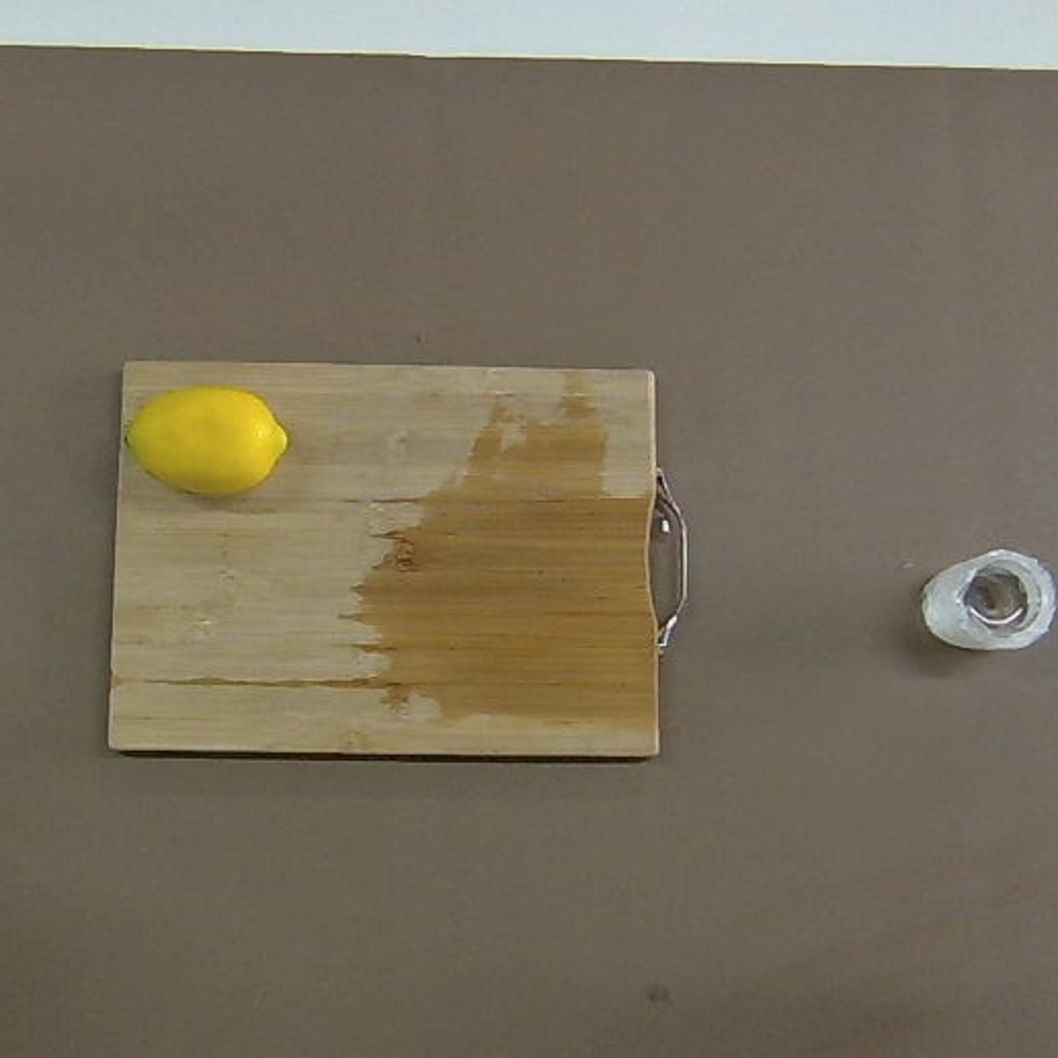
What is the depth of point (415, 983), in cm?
85.1
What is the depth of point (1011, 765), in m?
0.869
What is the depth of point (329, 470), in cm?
87.5
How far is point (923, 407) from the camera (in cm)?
89.8
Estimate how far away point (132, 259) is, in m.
0.910
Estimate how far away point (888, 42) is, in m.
0.940
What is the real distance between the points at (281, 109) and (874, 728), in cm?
55.4
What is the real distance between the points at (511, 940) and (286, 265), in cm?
45.1
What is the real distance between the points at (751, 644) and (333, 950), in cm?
32.1
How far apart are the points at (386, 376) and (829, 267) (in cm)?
30.2
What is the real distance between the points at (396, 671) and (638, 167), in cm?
37.1
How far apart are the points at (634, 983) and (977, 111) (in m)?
0.610
